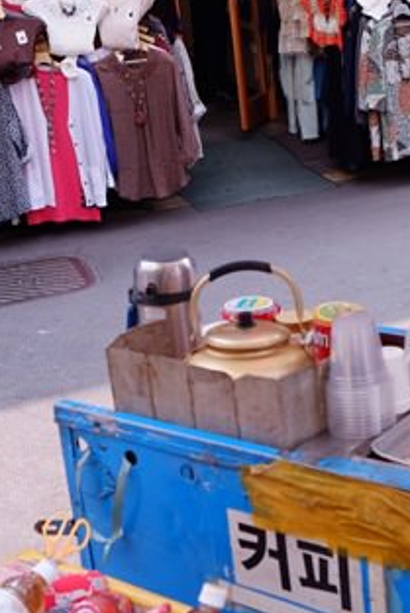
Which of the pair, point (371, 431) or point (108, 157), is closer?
point (371, 431)

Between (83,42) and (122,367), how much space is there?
5594 millimetres

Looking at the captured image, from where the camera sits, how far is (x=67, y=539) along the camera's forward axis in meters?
2.34

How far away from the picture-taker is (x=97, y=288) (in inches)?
262

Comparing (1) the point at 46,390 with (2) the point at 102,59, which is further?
(2) the point at 102,59

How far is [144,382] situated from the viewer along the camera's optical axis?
2.30 meters

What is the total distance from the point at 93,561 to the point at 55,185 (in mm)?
5352

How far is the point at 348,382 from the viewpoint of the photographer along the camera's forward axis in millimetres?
2096

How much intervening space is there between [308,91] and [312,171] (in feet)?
2.17

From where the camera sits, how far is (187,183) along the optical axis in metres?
8.52

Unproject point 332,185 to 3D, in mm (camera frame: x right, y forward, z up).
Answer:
(1005, 8725, 958)

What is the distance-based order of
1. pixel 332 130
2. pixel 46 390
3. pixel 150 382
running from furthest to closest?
pixel 332 130
pixel 46 390
pixel 150 382

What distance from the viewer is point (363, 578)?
1983 millimetres

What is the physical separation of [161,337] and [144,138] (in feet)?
18.2

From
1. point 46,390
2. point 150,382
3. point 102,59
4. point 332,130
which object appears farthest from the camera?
point 332,130

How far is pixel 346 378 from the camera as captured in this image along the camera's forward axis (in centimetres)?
210

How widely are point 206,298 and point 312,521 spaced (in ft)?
13.8

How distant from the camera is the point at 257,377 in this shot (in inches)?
82.6

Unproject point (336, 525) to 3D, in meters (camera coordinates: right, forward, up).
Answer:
(0.24, 1.97, -0.39)

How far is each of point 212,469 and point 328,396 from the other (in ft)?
0.86

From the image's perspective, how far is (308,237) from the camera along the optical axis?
7338 millimetres

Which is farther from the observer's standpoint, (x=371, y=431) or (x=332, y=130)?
(x=332, y=130)

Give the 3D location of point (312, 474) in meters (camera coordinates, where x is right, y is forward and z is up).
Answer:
(0.19, 1.98, -0.30)
